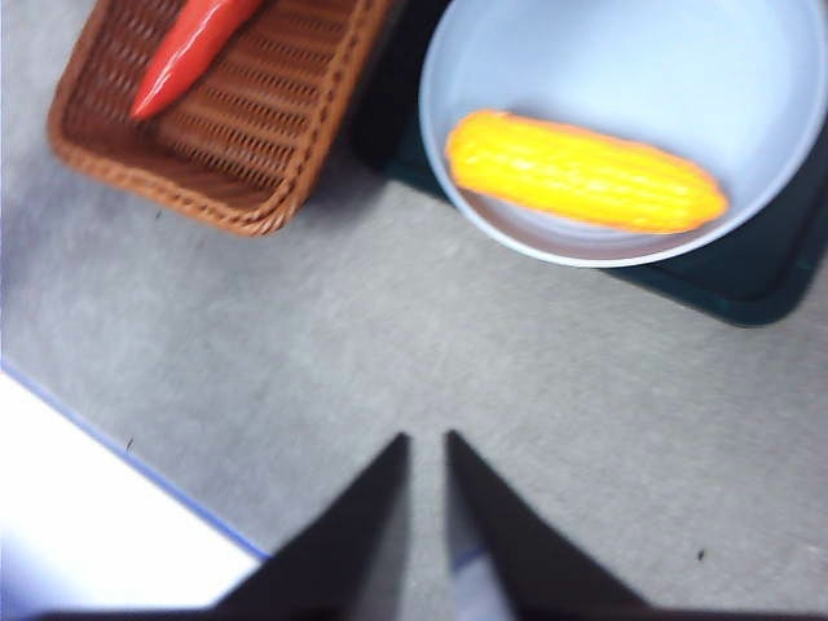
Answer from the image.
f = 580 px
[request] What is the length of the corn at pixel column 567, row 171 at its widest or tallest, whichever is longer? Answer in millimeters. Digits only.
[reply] 140
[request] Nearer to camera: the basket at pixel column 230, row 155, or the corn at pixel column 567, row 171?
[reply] corn
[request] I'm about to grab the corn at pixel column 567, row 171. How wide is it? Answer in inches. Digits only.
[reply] 1.7
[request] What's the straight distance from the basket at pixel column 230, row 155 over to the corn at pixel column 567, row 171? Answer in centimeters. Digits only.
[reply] 22.2
